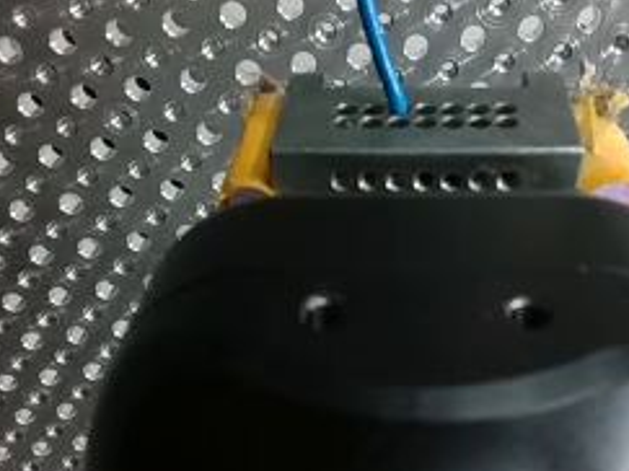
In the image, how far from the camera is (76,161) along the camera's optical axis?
29.8 cm

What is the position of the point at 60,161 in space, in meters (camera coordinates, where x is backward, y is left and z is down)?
(-0.300, 0.093, -0.027)

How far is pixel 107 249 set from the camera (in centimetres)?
31.3

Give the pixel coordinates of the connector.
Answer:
(420,153)

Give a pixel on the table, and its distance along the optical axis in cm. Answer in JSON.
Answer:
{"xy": [16, 213], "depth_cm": 31.2}

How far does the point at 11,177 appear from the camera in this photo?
303 millimetres

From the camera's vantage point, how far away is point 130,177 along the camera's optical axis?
299 millimetres

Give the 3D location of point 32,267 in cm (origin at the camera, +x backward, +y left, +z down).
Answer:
(-32.0, 11.0, 1.3)

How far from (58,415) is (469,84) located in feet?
0.742

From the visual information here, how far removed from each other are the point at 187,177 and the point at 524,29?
133 mm

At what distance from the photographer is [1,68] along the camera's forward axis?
28.5 centimetres

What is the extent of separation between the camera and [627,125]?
27.4 cm

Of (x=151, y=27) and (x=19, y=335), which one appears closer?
(x=151, y=27)

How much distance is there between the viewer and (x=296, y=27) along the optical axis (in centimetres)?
26.9

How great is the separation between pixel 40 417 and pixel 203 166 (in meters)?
0.143

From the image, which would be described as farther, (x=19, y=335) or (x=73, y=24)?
(x=19, y=335)

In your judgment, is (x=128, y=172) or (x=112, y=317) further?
(x=112, y=317)

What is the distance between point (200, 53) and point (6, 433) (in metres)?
0.196

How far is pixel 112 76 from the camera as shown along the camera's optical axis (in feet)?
0.929
